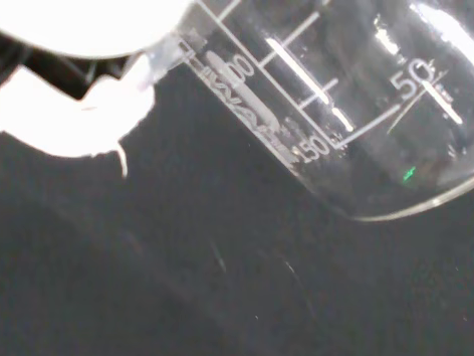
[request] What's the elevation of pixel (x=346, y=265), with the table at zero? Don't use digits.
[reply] zero centimetres
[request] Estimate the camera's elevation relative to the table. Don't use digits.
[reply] twenty-six centimetres
